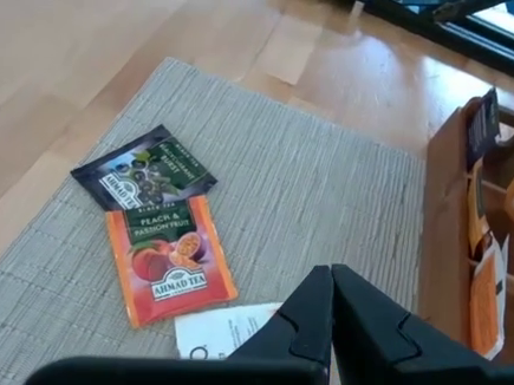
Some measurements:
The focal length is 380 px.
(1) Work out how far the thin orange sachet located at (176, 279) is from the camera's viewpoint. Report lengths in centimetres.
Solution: About 23.8 centimetres
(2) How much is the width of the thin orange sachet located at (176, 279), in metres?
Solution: About 0.063 metres
